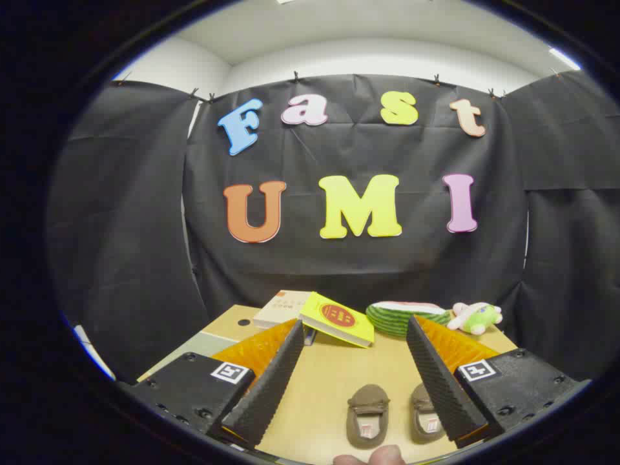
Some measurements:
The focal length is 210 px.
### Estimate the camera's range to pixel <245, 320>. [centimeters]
roughly 85.3 cm

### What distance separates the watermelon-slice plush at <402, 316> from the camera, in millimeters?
roughly 573 mm

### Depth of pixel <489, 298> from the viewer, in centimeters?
roughly 74.3 cm

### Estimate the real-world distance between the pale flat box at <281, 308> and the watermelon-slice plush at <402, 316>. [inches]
roughly 16.5 in

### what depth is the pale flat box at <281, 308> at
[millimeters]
roughly 710 mm

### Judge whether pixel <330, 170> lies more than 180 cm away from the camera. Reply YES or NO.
NO

